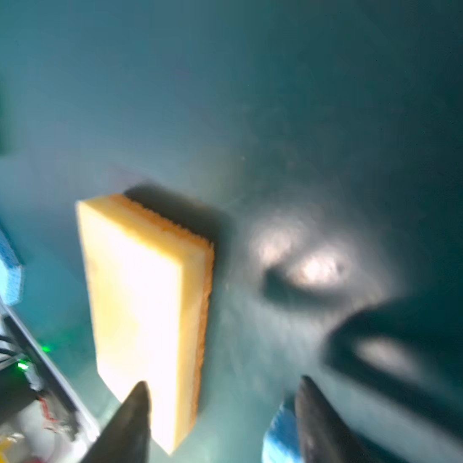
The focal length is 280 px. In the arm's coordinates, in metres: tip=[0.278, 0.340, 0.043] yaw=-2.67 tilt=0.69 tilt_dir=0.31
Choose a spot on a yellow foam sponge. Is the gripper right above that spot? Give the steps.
Yellow foam sponge: pixel (147, 262)
Spot straight below the gripper: (259, 344)
Gap right in the picture: about -0.036 m
Gap up in the picture: about 0.034 m
Picture right, in the arm's axes = (cos(yaw), sin(yaw)) = (cos(-2.67), sin(-2.67)) = (-0.891, -0.454)
Picture up, in the arm's axes = (-sin(yaw), cos(yaw)) = (0.454, -0.891)
Move = gap right * picture right + gap up * picture up = -0.036 * (-0.891, -0.454) + 0.034 * (0.454, -0.891) = (0.048, -0.014) m
Goal = tip + move = (0.278, 0.340) + (0.048, -0.014) = (0.326, 0.326) m
Length of the move = sqrt(0.048^2 + (-0.014)^2) = 0.050 m
Lined up (within 0.02 m)? 0.050 >= 0.02, so no
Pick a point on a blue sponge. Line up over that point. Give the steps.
Blue sponge: pixel (3, 267)
Spot straight below the gripper: (259, 344)
Gap right in the picture: about -0.301 m
Gap up in the picture: about -0.059 m (as if seen from straight overhead; perspective puts the point's pixel above the landing spot)
Picture right, in the arm's axes = (cos(yaw), sin(yaw)) = (cos(-2.67), sin(-2.67)) = (-0.891, -0.454)
Picture up, in the arm's axes = (-sin(yaw), cos(yaw)) = (0.454, -0.891)
Move = gap right * picture right + gap up * picture up = -0.301 * (-0.891, -0.454) + (-0.059) * (0.454, -0.891) = (0.241, 0.189) m
Goal = tip + move = (0.278, 0.340) + (0.241, 0.189) = (0.519, 0.529) m
Length of the move = sqrt(0.241^2 + 0.189^2) = 0.306 m
Lined up before moving (within 0.02 m)? 0.306 >= 0.02, so no
